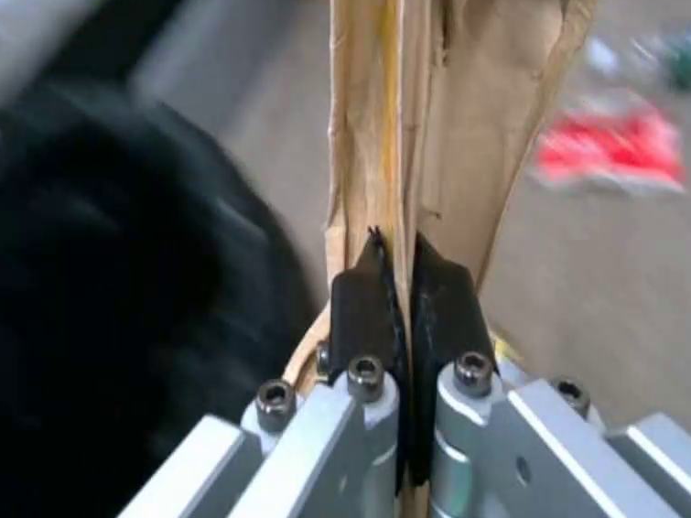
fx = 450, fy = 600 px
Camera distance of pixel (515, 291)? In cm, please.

58cm

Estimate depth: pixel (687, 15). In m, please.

0.70m

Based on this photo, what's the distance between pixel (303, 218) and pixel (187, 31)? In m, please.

0.39m

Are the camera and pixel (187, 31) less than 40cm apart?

No

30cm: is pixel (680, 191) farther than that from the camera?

Yes

